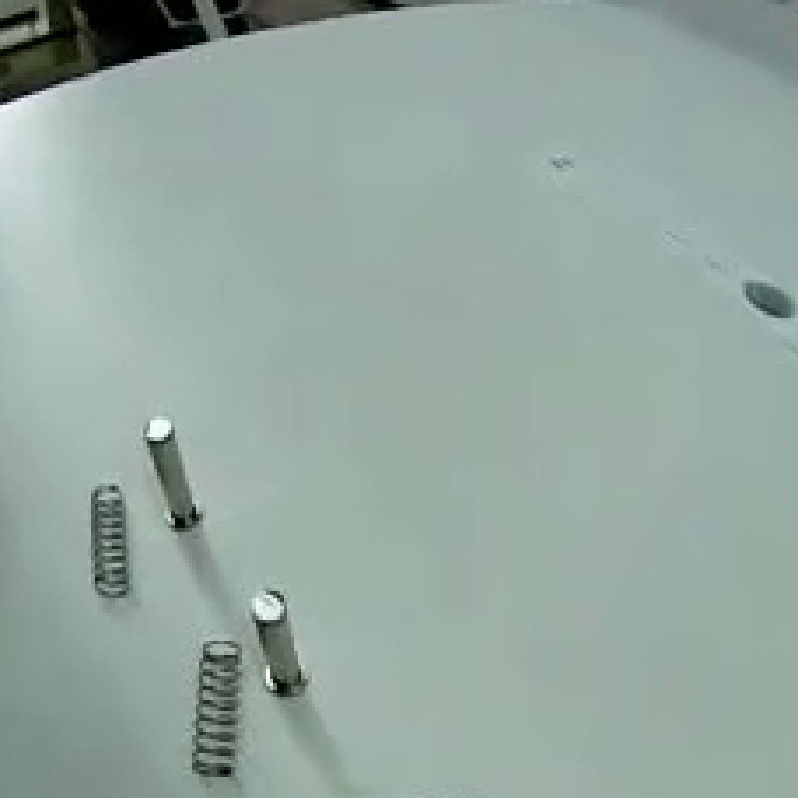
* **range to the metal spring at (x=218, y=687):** 27 centimeters.
